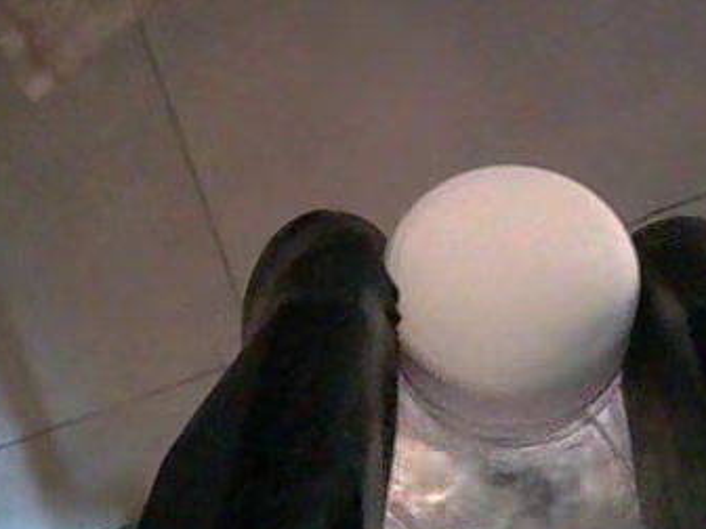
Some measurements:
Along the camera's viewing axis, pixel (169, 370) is seven hundred eighteen millimetres out.
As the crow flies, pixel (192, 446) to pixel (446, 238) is thirty-five millimetres.
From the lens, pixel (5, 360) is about seven hundred sixty millimetres away.
